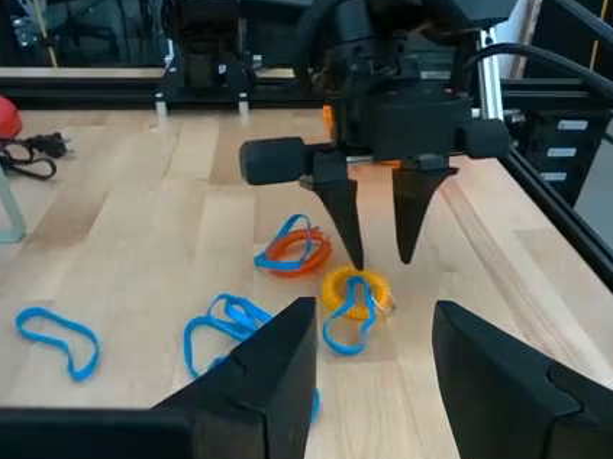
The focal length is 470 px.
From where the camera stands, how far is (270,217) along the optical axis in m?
0.414

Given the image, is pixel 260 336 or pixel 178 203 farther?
pixel 178 203

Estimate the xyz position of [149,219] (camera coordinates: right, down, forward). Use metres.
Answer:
(-0.134, -0.009, 0.410)

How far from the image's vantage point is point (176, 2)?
0.557 meters

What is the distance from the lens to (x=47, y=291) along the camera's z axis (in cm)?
33.5

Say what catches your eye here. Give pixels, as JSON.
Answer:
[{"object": "orange-red ring", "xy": [283, 243]}]

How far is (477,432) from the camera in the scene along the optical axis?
0.079 m

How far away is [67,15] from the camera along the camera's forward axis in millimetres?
2816

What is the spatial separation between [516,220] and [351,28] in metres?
0.234

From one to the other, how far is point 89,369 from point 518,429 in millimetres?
271

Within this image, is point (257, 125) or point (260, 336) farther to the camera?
point (257, 125)

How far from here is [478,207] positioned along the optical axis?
17.09 inches

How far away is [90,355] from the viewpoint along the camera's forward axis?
11.37 inches

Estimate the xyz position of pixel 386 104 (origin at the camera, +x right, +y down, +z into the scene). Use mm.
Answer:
(47, -73, 274)

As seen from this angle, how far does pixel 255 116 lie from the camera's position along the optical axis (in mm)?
611

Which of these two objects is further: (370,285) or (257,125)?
(257,125)

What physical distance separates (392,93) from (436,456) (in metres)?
0.206

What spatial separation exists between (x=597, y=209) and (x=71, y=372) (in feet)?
6.180
